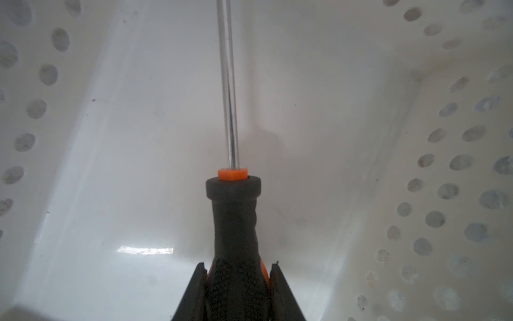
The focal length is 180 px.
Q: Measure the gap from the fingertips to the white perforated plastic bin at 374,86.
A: Right now, the white perforated plastic bin at 374,86 is 12.3cm from the gripper tips.
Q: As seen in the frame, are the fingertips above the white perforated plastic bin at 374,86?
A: No.
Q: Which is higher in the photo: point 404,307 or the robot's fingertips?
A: The robot's fingertips are higher in the photo.
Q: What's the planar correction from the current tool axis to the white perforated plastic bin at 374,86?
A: The in-plane displacement from the gripper axis to the white perforated plastic bin at 374,86 amounts to 7.3cm to the right and 7.9cm up.
